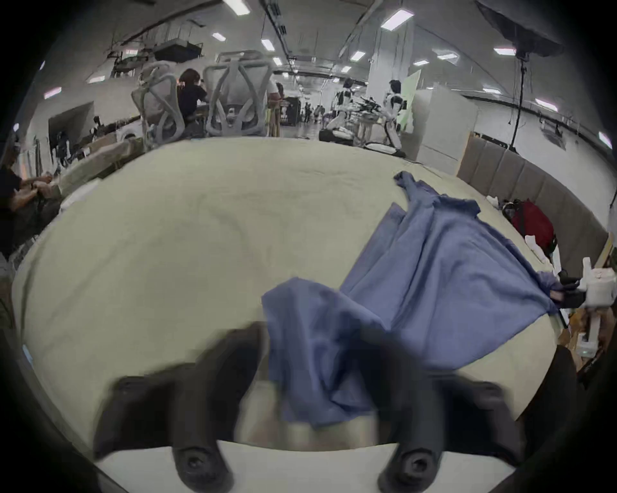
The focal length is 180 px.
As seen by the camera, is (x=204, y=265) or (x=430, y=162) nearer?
(x=204, y=265)

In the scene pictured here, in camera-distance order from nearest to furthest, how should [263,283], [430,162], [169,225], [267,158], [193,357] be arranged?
1. [193,357]
2. [263,283]
3. [169,225]
4. [267,158]
5. [430,162]

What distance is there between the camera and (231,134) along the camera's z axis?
1.056 metres

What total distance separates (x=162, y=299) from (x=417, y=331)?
0.741 feet

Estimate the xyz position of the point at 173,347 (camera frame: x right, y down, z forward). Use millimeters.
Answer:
(-104, 77, 101)

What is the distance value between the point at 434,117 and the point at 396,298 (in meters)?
3.484

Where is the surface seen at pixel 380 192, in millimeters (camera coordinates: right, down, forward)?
(159, -122, 378)

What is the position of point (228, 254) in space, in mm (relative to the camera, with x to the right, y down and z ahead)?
(-86, 8, 183)

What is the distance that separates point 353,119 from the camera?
10.518ft

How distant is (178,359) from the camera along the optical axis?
0.096 metres

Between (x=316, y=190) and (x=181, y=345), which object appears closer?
(x=181, y=345)

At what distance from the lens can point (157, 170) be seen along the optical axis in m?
0.403

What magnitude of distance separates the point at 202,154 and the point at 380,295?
2.249ft

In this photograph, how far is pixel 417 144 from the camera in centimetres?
250.7

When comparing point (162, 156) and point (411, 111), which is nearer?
point (162, 156)

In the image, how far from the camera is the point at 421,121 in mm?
2321

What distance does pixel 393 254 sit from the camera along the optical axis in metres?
0.195

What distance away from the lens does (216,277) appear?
0.158 m

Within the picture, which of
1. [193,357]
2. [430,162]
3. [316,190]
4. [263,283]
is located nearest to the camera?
[193,357]

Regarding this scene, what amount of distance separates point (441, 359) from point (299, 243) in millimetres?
185

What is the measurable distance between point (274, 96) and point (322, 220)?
5.310 feet

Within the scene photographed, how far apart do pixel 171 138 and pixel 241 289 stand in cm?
161.8

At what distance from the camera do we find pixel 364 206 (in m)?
0.311
